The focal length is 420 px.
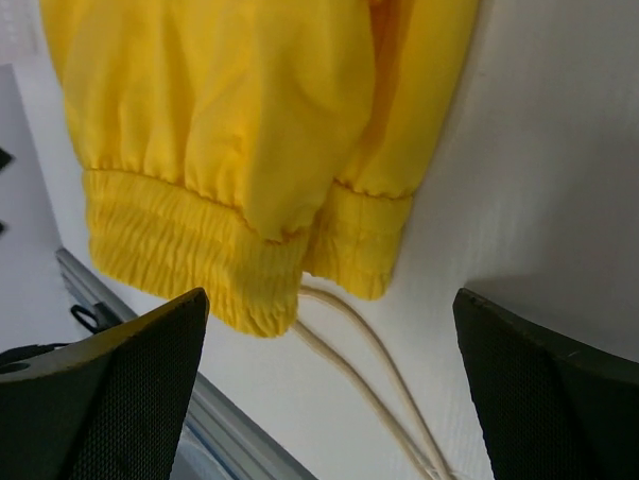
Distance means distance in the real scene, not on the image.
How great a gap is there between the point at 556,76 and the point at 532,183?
0.097 ft

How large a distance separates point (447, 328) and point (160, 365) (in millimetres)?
104

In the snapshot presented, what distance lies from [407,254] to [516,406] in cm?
7.5

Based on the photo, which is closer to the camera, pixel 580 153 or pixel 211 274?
pixel 580 153

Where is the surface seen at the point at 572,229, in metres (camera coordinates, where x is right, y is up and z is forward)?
(0.074, 0.003, 0.117)

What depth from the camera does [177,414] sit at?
11.9 cm

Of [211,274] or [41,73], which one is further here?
[41,73]

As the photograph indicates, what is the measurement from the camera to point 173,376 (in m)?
0.117

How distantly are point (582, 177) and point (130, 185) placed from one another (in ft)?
0.591

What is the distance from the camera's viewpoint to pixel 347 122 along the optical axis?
0.133 metres

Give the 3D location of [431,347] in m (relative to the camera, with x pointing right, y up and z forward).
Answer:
(0.046, -0.044, 0.168)

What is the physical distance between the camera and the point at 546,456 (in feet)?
0.276

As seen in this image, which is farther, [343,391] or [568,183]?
[343,391]

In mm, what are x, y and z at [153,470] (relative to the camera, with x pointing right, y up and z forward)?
(-44, -60, 107)

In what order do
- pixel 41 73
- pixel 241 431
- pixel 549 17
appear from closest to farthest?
1. pixel 549 17
2. pixel 241 431
3. pixel 41 73

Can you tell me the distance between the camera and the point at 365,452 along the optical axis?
21.6cm

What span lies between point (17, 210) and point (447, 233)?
67.5 cm

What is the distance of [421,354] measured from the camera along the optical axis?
0.172 meters

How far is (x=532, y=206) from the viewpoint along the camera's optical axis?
0.123m

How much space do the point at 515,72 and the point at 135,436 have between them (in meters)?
0.140

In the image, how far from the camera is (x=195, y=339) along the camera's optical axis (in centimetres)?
13.1

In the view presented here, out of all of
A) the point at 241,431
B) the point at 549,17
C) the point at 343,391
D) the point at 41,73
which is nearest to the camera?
the point at 549,17

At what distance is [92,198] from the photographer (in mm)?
201
